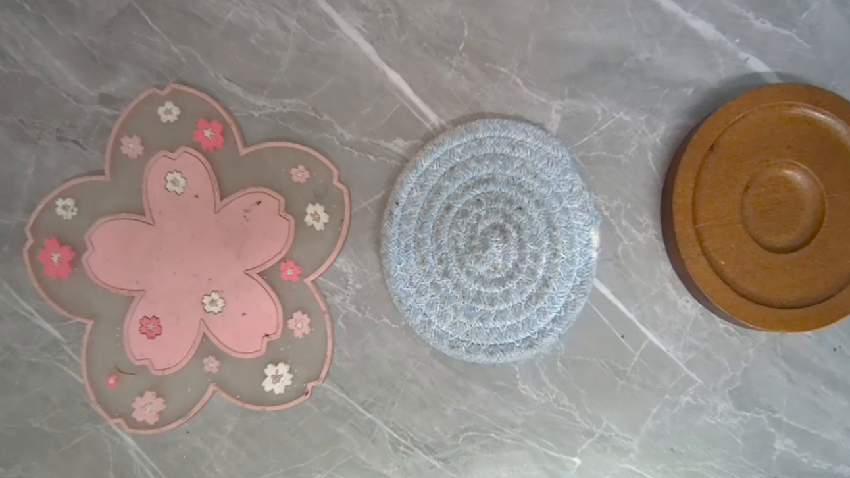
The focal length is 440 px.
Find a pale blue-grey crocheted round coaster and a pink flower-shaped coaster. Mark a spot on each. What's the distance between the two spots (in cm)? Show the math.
Pale blue-grey crocheted round coaster: at (491, 215), depth: about 21.0 cm
Pink flower-shaped coaster: at (179, 251), depth: about 21.3 cm
Offset in the image plane: about 15.0 cm
Depth offset = 21.3 - 21.0 = 0.3 cm
Straight-line distance = sqrt(offset in the image plane^2 + depth offset^2) = sqrt(15.0^2 + 0.3^2) = 15.0 cm
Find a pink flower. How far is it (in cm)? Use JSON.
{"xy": [57, 256], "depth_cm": 21.2}
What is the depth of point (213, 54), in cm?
21.5
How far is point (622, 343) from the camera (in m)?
0.216
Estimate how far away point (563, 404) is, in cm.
21.6
